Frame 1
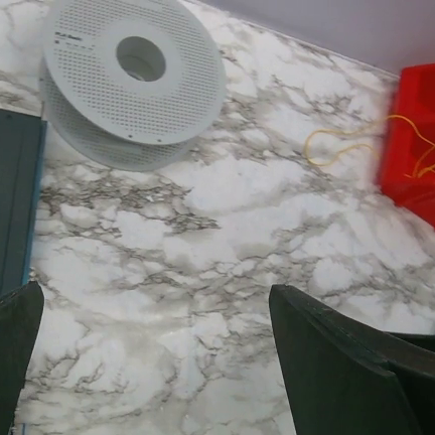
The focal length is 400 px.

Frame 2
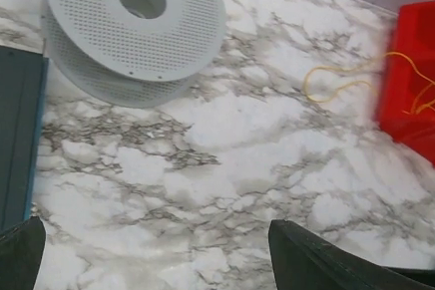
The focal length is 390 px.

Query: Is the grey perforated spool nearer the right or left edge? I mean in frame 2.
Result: left
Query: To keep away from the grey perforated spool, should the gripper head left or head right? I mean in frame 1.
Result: right
